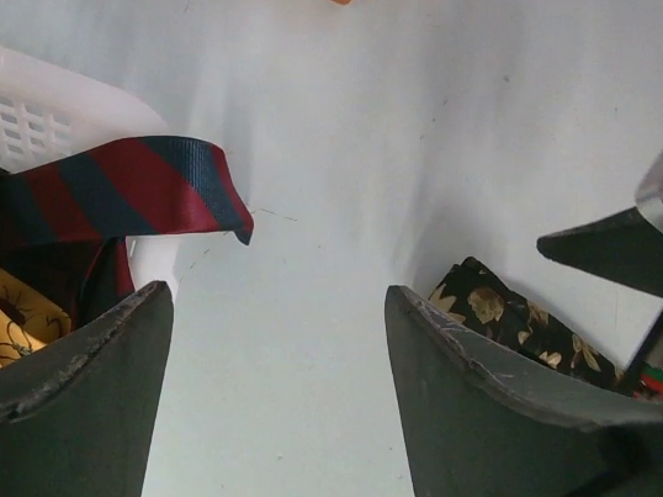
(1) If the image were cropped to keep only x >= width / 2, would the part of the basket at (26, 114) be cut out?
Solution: yes
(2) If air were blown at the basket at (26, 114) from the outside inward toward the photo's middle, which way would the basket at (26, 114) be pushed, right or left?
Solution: right
